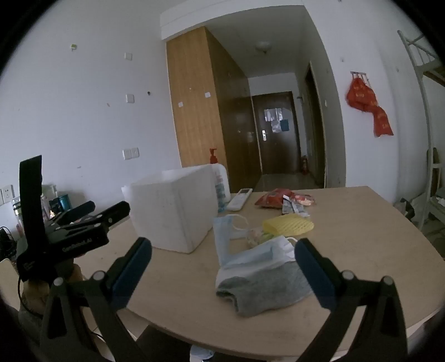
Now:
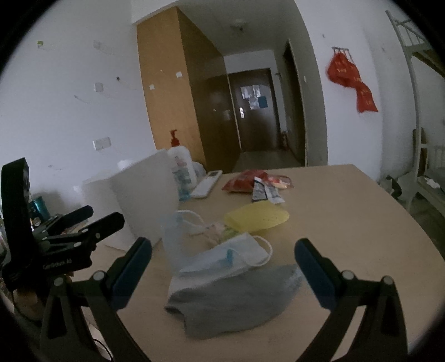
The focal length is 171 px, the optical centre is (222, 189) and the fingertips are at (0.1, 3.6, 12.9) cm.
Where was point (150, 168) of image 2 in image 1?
[200, 179]
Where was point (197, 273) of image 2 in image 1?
[243, 265]
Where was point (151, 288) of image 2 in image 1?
[197, 278]
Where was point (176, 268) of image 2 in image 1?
[223, 261]
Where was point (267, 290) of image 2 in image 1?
[300, 278]
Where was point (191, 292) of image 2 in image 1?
[239, 279]
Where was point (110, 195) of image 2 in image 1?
[169, 196]
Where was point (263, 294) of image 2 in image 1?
[298, 280]
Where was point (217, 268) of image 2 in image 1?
[261, 260]
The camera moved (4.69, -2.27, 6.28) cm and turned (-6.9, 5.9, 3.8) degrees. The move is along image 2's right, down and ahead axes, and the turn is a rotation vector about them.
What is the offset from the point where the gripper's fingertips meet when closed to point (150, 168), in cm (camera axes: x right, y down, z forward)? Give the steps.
In image 1: (200, 179)
Lens distortion: too large to triangulate
Estimated depth ≈ 30.9 cm
Right of the camera ≈ -14.0 cm
Down from the camera ≈ -4.1 cm
From the fingertips = (right, down, depth) − fingertips = (-14.0, -4.1, 30.9) − (0.1, 3.6, 12.9) = (-14.1, -7.7, 18.0) cm
Is that point where the fingertips would close? no
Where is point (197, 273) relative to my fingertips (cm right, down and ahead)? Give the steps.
In image 1: (243, 265)
Lens distortion: small
With the camera's turn undone = (243, 265) rotated by (6.9, -5.9, -3.8) degrees = (229, 240)
Parallax in y = 240 − 273 = -33 px
Pixels from centre = 240 − 189 = 51 px
Depth = (focal length × move down − pixels from centre × move ahead) ÷ parallax = (171 × (-2.27) − 51 × 6.28) ÷ (-33) = (-388.17 − 320.28) ÷ (-33) = -708.45 ÷ (-33) = 21.5 cm
Right of the camera ≈ -3.5 cm
Down from the camera ≈ 11.6 cm
From the fingertips = (right, down, depth) − fingertips = (-3.5, 11.6, 21.5) − (0.1, 3.6, 12.9) = (-3.6, 8.0, 8.6) cm
Is that point where the fingertips would close? no
